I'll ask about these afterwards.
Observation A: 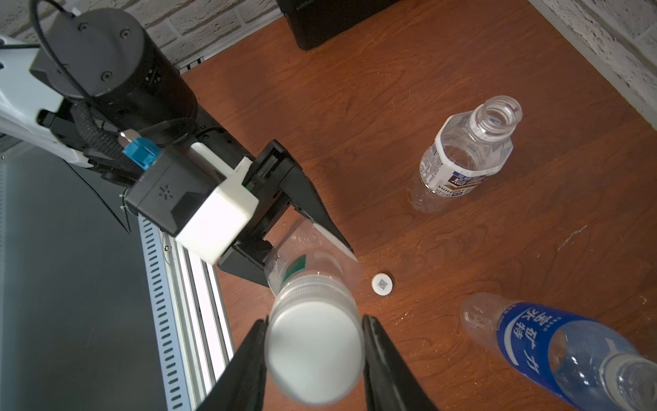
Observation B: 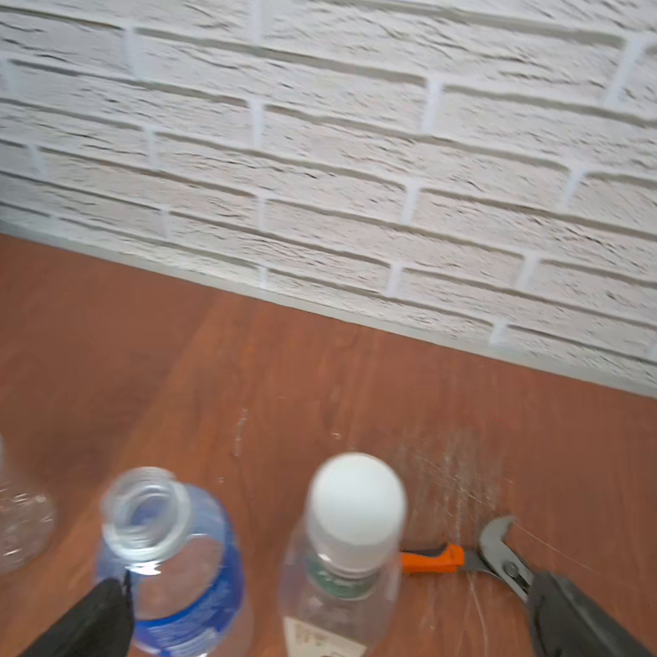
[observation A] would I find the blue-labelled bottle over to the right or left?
right

